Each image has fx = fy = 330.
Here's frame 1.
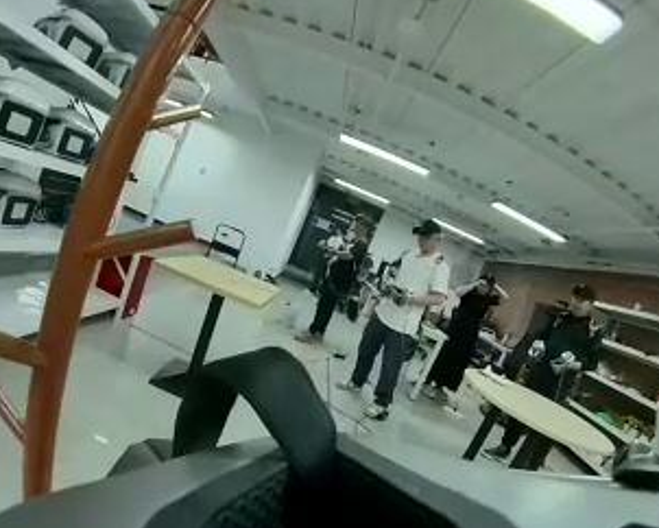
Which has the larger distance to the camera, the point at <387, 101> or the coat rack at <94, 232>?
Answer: the point at <387, 101>
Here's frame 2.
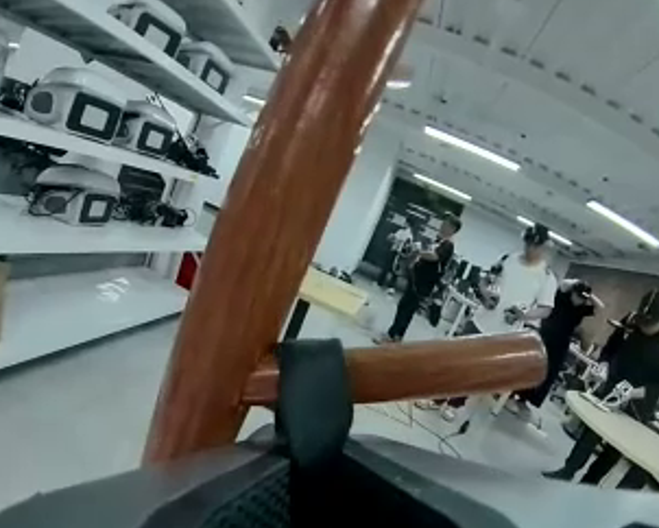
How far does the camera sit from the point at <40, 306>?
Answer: 4.1 feet
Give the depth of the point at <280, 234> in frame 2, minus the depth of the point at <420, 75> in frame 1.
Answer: -8.4 feet
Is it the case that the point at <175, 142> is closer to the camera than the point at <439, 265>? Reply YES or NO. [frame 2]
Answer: YES
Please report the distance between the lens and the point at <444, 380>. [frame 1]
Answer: 12.1 feet
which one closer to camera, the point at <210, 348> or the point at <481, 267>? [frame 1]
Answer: the point at <210, 348>
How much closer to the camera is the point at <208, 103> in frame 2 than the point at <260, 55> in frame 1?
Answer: 5.8 feet
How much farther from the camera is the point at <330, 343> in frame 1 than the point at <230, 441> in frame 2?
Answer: 12.2 feet
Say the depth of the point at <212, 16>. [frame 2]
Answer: 4.7 feet
